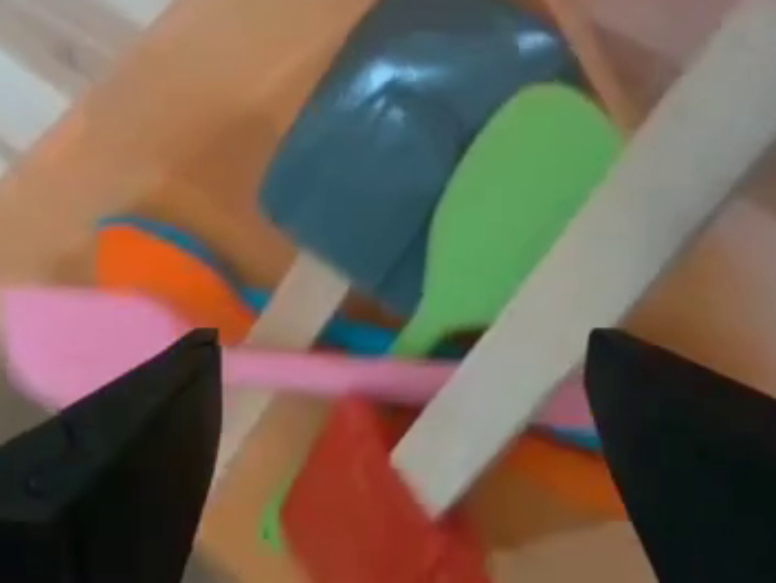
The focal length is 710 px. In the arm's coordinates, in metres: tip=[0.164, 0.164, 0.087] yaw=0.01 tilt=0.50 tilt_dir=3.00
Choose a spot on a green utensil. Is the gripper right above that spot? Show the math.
Green utensil: at (541, 155)
Where the gripper would land: (523, 244)
Error right in the image ~ 0.002 m
Error up in the image ~ 0.021 m
Image right, in the arm's axes = (cos(yaw), sin(yaw)) = (cos(0.01), sin(0.01)) = (1.000, 0.010)
Image up, in the arm's axes = (-sin(yaw), cos(yaw)) = (-0.010, 1.000)
Move = error right * image right + error up * image up = 0.002 * (1.000, 0.010) + 0.021 * (-0.010, 1.000) = (0.002, 0.021) m
Goal = tip + move = (0.164, 0.164) + (0.002, 0.021) = (0.166, 0.185) m
Distance to move = sqrt(0.002**2 + 0.021**2) = 0.021 m
Lined up (within 0.02 m)? 0.021 >= 0.02, so no
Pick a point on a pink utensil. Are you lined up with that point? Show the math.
Pink utensil: at (82, 333)
Where the gripper would land: (523, 244)
Error right in the image ~ -0.135 m
Error up in the image ~ -0.047 m
Image right, in the arm's axes = (cos(yaw), sin(yaw)) = (cos(0.01), sin(0.01)) = (1.000, 0.010)
Image up, in the arm's axes = (-sin(yaw), cos(yaw)) = (-0.010, 1.000)
Move = error right * image right + error up * image up = -0.135 * (1.000, 0.010) + (-0.047) * (-0.010, 1.000) = (-0.135, -0.048) m
Goal = tip + move = (0.164, 0.164) + (-0.135, -0.048) = (0.029, 0.116) m
Distance to move = sqrt((-0.135)**2 + (-0.048)**2) = 0.143 m
Lined up (within 0.02 m)? 0.143 >= 0.02, so no
